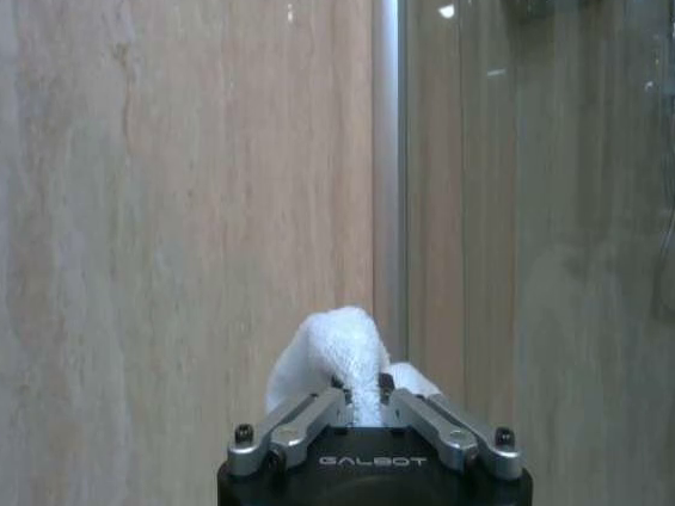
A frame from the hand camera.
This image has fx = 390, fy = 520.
(1) Say which is more distant from the camera: the point at 102,325 or the point at 215,446.
Solution: the point at 215,446
(2) Say which is more distant from the camera: the point at 25,375 or the point at 234,86.
Solution: the point at 234,86
(3) Say which is more distant from the camera: the point at 357,98 or the point at 603,84.
Solution: the point at 357,98
(4) what depth is the point at 339,298 at
Solution: 52.1 centimeters
(5) how far between the point at 603,84 and the point at 234,86
Solution: 40.5 centimeters
(6) How far apart are the point at 102,325 and the point at 339,298 in real space, point to point?
Solution: 28.7 centimeters
(7) Distance, the point at 25,375 to the point at 215,446?
Solution: 16.8 centimeters
